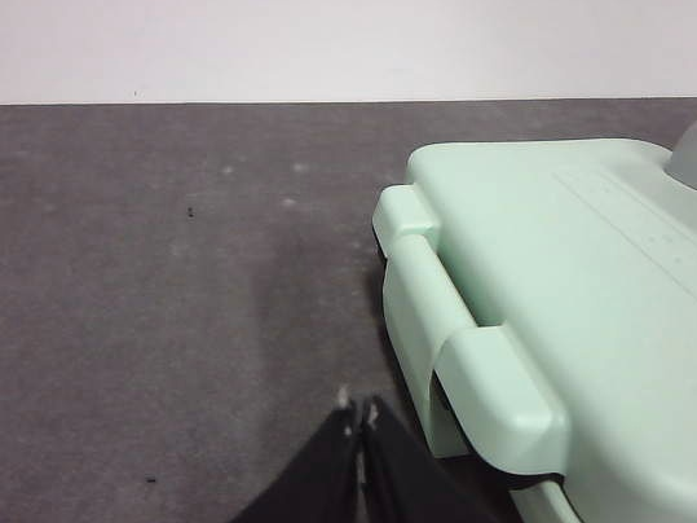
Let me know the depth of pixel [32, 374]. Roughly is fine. about 30cm
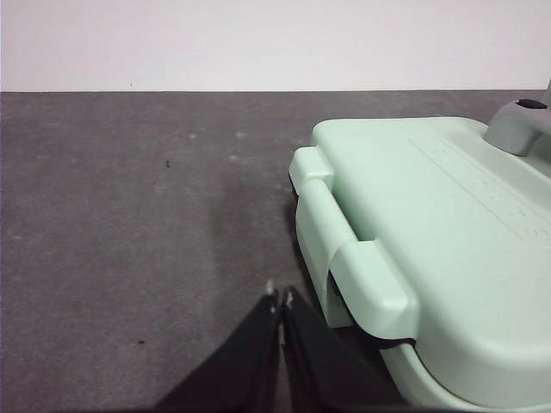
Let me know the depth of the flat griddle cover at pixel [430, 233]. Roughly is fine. about 21cm
